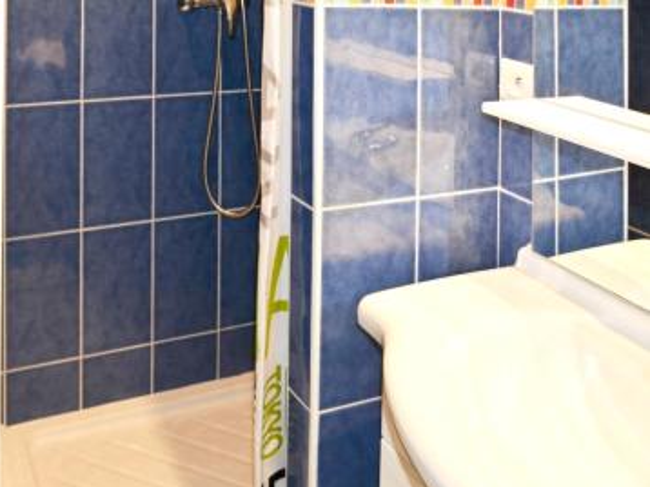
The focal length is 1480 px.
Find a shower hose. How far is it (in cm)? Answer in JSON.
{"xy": [215, 117], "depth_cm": 329.2}
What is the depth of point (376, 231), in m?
2.285
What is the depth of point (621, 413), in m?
2.062
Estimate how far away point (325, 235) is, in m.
2.258
